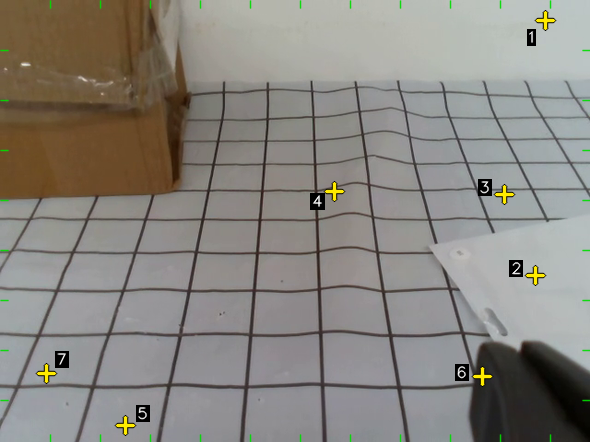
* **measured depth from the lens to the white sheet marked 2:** 17 inches
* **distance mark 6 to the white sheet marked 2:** 14 inches
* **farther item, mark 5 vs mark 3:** mark 3
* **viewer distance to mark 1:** 24 inches
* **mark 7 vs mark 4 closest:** mark 7
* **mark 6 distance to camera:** 4 inches
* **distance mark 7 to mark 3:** 16 inches
